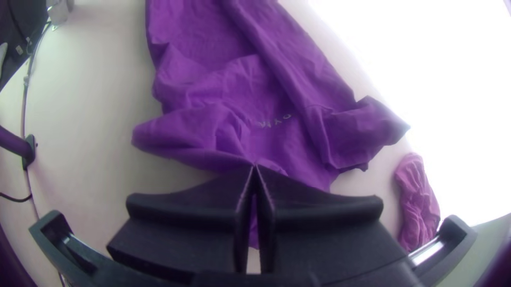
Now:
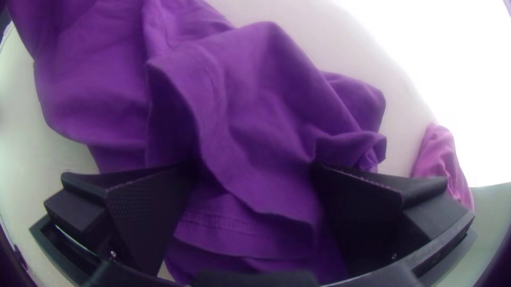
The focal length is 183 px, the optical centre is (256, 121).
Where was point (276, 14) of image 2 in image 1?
[350, 80]
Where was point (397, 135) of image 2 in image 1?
[390, 147]
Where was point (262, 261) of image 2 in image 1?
[352, 155]
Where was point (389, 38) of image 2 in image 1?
[393, 105]
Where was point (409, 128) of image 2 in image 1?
[396, 148]
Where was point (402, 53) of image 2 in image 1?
[398, 114]
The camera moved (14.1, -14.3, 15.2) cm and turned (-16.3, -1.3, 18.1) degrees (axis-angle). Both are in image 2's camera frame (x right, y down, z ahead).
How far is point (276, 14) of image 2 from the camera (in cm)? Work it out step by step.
Same point in image 1: (350, 80)
Lens distortion: too large to triangulate
Depth ≈ 14.7 cm
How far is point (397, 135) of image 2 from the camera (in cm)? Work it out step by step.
Same point in image 1: (390, 147)
Lens distortion: too large to triangulate
Depth ≈ 15.1 cm
